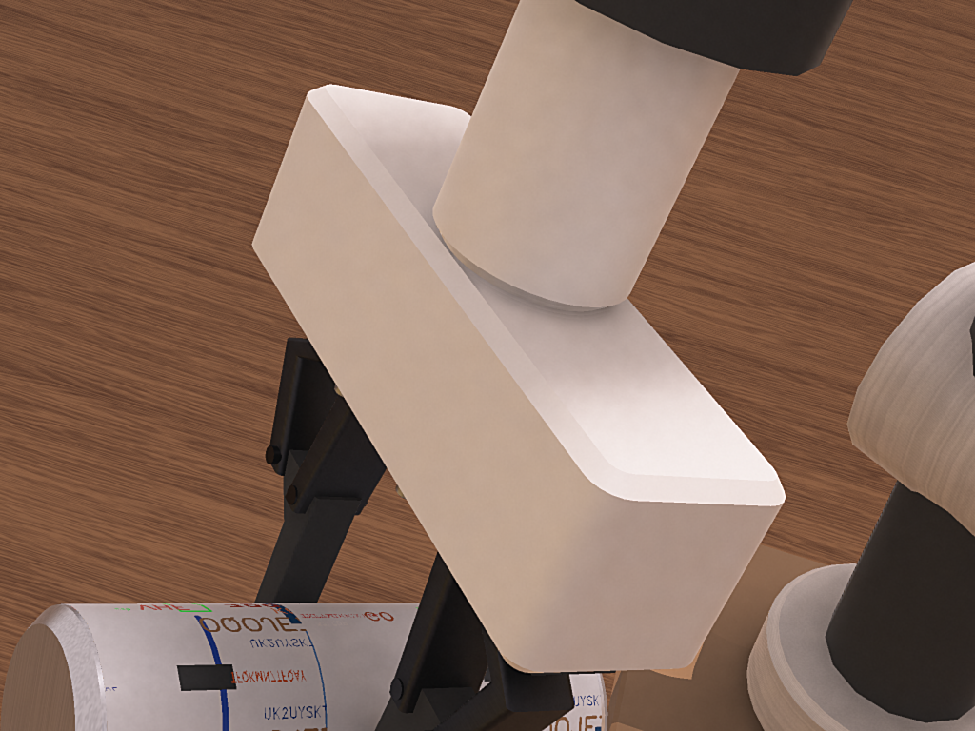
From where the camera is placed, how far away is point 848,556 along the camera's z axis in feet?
5.757

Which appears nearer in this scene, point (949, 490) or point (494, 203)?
point (494, 203)

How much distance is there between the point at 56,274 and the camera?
1836 millimetres

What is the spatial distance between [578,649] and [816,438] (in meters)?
1.622

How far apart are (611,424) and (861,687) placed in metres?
0.434

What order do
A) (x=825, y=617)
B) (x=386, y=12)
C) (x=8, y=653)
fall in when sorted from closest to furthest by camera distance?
(x=825, y=617) < (x=8, y=653) < (x=386, y=12)

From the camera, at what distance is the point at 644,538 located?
0.977 ft

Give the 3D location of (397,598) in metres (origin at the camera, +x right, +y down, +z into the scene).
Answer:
(-0.081, 0.209, 1.579)

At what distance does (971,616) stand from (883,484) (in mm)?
1217

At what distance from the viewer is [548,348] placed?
31.9 centimetres

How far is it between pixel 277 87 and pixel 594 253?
194.9 cm

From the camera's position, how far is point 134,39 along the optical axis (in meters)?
2.242

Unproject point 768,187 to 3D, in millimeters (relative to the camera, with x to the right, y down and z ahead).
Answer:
(367, -231, 2290)

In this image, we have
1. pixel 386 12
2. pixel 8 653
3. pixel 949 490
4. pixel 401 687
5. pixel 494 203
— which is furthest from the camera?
pixel 386 12

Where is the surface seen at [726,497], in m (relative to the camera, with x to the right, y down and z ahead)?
(0.041, 0.023, 0.302)

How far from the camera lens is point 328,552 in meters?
0.413

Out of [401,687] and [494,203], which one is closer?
[494,203]

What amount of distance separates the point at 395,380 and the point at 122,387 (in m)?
1.417

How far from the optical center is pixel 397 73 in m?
2.316

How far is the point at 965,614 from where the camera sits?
0.662 m

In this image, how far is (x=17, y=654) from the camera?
0.381 m

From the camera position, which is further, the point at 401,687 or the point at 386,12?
the point at 386,12

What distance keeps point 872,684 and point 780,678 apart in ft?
0.119
